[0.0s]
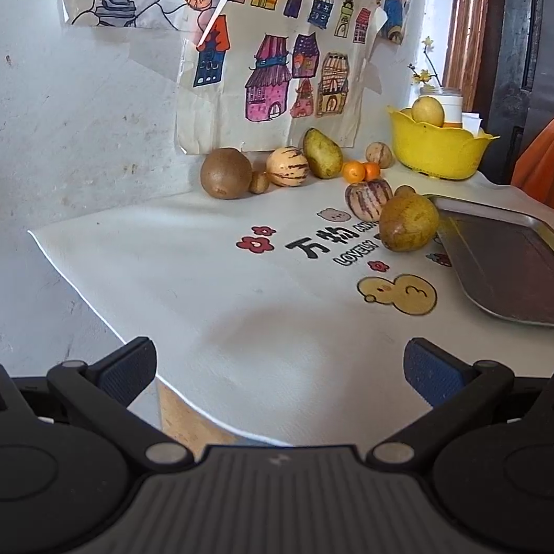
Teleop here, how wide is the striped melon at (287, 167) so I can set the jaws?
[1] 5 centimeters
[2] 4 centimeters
1
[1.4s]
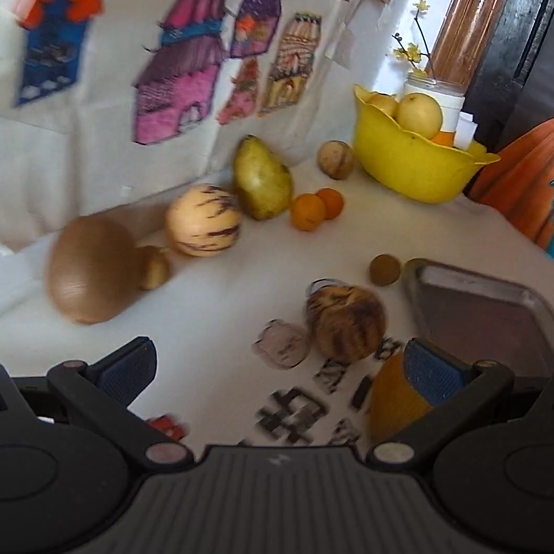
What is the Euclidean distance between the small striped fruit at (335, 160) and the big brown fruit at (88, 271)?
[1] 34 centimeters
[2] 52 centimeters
1
